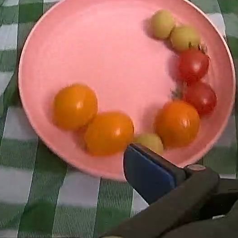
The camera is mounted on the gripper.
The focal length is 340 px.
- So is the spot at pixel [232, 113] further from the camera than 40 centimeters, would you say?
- no
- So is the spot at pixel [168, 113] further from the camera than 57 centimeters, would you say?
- no
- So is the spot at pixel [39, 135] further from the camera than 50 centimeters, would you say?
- no
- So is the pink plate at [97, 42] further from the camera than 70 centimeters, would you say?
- no
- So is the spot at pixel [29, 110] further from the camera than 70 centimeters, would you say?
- no
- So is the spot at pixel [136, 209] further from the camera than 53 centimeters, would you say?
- no
